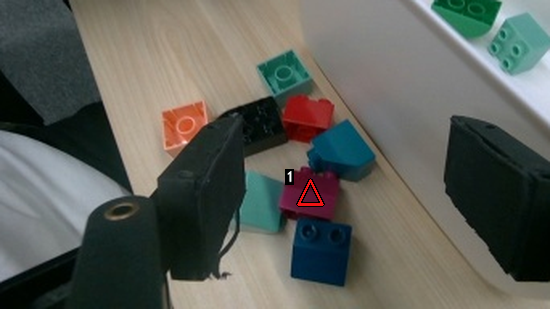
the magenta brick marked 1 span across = 3cm
